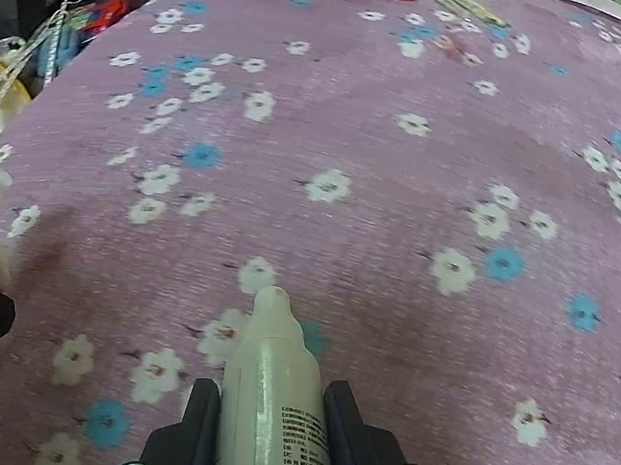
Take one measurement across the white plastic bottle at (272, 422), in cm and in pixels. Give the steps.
Physical span ≈ 2.5 cm
Edge pixels: (219, 426), (325, 420)
Span in the image = √((325 − 219)² + (426 − 420)²) = 106 px
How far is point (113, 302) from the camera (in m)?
0.208
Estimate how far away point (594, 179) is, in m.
0.233
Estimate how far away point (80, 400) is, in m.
0.182
